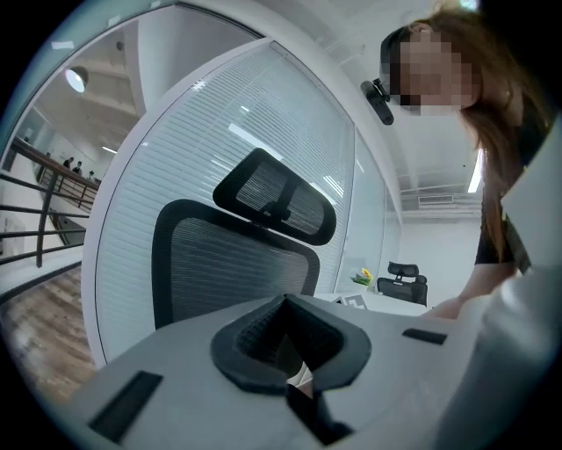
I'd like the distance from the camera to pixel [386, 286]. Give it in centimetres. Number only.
113.9
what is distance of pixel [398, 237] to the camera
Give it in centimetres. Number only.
253.4
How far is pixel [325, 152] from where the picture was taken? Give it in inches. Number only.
29.3
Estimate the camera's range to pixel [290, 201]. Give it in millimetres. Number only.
374
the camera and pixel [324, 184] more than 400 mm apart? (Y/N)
Y.
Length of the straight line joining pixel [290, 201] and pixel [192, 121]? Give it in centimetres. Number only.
42.9
